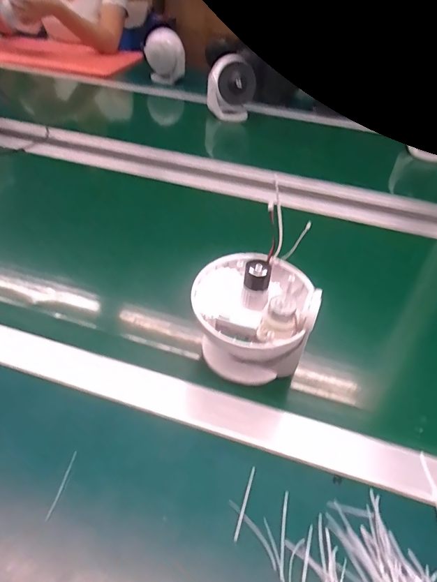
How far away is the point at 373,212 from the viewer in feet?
2.497

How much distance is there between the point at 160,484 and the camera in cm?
29.9

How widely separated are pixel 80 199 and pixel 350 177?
2.809ft

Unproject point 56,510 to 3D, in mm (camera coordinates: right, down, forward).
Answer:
(-118, 159, 281)

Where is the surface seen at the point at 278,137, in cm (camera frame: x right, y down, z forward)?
(17.8, -45.7, 115.5)

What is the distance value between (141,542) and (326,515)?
5.38 inches

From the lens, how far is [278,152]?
46.65 inches

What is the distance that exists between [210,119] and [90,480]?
1.007 meters

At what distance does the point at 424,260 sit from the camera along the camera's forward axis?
0.775 metres

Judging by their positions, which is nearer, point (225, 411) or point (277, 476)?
point (277, 476)

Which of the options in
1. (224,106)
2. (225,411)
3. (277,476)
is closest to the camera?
(277,476)

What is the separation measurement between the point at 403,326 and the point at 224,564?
70.7 cm

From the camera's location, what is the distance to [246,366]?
0.387 meters

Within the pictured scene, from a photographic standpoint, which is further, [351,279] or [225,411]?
[351,279]

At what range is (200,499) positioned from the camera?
292 millimetres

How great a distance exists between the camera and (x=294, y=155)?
1.202 meters

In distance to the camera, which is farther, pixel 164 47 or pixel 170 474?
pixel 164 47

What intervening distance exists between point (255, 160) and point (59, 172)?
56.5cm

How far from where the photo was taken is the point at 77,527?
0.275 meters

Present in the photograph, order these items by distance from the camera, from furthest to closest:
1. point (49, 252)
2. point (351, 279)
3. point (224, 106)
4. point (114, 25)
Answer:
1. point (114, 25)
2. point (49, 252)
3. point (224, 106)
4. point (351, 279)

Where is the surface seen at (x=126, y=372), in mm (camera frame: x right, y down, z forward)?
(-96, 85, 403)

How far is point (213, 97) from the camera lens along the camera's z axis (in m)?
1.030

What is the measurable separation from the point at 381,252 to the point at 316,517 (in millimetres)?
606
